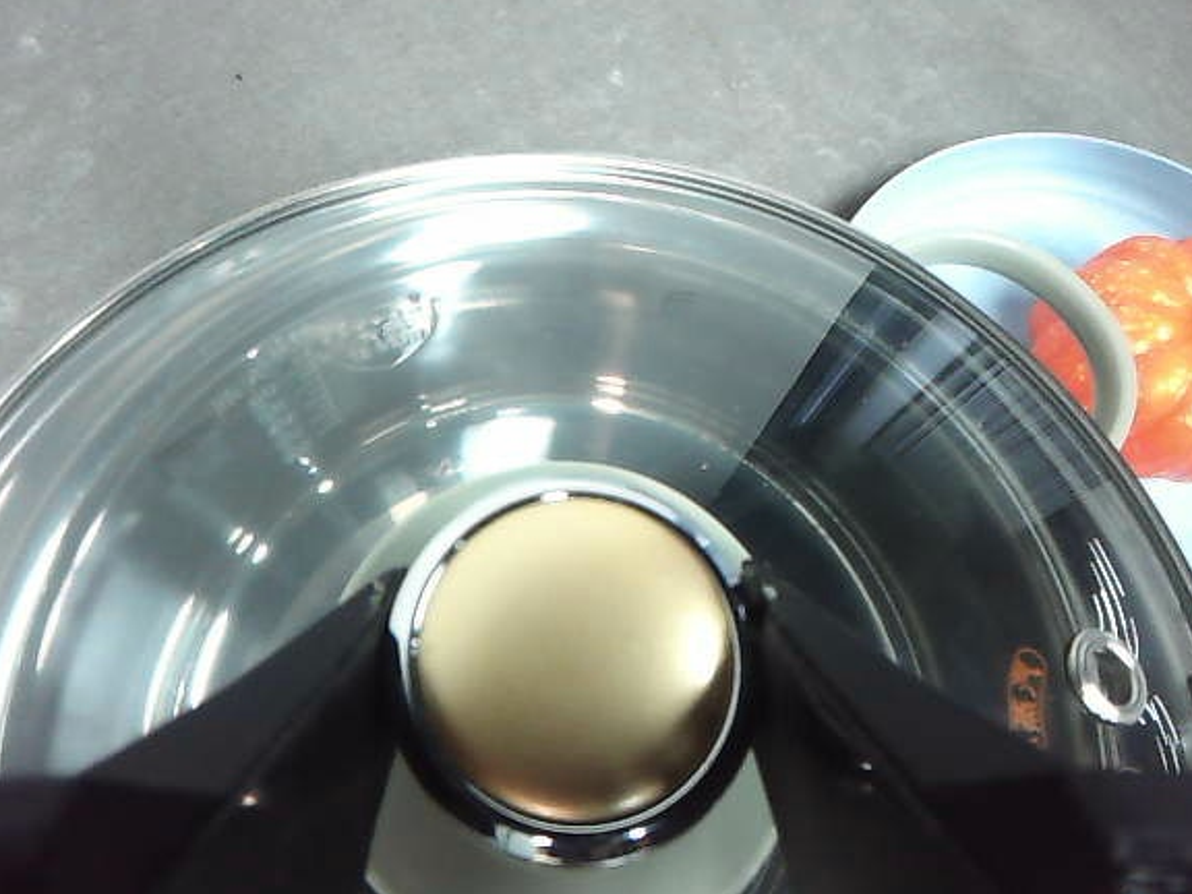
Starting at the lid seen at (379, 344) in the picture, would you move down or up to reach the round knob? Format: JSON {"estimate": "down"}
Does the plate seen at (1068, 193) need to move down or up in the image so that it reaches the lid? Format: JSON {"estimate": "down"}
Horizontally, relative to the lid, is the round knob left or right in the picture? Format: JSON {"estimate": "right"}
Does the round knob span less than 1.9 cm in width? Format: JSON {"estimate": false}
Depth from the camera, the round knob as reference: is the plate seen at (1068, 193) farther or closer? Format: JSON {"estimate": "farther"}
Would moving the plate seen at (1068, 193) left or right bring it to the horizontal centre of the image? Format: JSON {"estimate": "left"}
